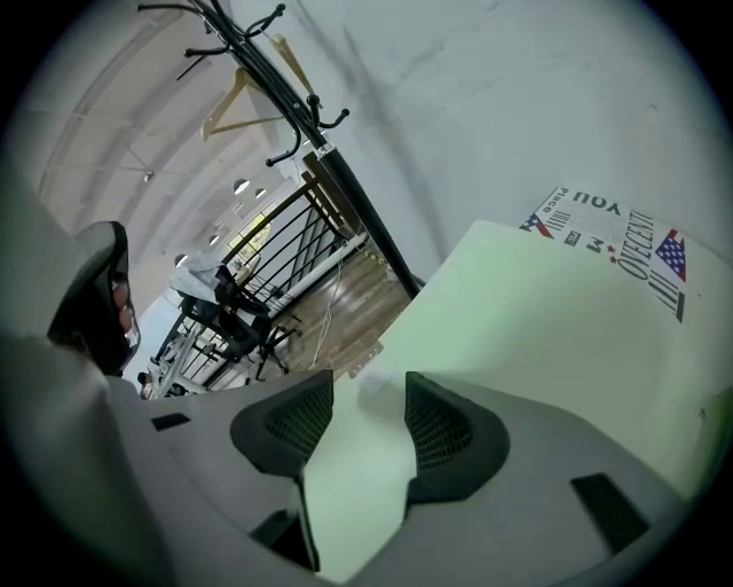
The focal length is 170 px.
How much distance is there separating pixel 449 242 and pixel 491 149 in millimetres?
370

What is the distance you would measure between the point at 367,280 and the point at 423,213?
1.316m

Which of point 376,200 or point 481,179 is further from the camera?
point 376,200

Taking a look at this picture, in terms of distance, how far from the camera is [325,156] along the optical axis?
1.087 feet

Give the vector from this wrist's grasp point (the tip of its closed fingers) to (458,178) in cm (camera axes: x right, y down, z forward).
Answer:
(23.3, -32.0, 24.5)

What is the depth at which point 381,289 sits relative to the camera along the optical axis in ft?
5.529

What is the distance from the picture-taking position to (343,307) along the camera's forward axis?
6.058 ft

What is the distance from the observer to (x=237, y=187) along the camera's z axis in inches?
120.98

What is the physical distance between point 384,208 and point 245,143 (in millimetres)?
4221

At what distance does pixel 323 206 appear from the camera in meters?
2.128

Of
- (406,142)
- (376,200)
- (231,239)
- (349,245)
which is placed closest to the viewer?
(406,142)

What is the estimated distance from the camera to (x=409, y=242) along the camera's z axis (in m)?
0.895

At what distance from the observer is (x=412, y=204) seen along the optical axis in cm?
61.7

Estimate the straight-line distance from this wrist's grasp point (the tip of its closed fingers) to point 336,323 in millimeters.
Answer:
1709

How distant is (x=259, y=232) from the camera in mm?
2013

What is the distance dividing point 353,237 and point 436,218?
1.898 m

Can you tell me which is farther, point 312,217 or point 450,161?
point 312,217

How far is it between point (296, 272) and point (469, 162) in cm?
255.3

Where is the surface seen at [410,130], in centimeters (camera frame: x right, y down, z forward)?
(11.7, -41.0, 35.1)

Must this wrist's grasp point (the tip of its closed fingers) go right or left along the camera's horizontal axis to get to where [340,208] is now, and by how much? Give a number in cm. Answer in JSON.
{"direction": "left", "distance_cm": 31.8}

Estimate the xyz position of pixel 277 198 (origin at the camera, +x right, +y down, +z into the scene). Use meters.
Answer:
(-2.007, -2.027, 3.460)

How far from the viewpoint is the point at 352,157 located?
0.727 m

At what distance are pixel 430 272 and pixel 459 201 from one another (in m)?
0.543

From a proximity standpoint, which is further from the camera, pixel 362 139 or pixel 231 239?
pixel 231 239

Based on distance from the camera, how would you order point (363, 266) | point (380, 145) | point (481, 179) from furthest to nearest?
point (363, 266) > point (380, 145) > point (481, 179)

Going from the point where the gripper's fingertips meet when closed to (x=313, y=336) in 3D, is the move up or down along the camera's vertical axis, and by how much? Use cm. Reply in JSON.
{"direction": "down", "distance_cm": 48.9}

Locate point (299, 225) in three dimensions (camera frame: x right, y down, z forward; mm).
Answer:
(-944, -891, 2308)
